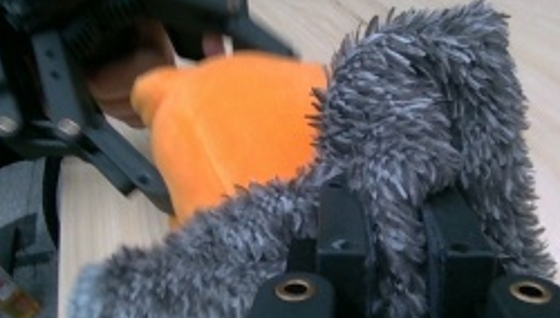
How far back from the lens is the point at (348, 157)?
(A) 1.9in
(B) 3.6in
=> B
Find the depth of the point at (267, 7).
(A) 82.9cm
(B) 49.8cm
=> B
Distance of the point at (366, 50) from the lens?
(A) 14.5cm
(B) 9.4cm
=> B
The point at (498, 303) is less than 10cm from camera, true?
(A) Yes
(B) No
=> A
